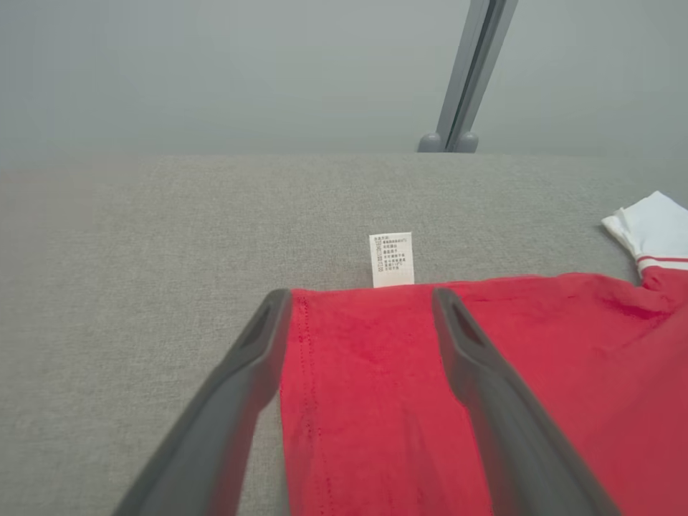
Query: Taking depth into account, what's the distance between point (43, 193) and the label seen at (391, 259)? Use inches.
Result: 10.9in
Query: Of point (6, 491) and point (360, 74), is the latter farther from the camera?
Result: yes
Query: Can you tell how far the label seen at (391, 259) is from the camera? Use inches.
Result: 8.4in
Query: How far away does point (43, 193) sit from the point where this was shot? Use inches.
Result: 11.1in
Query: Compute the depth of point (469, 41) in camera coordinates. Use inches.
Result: 20.7in
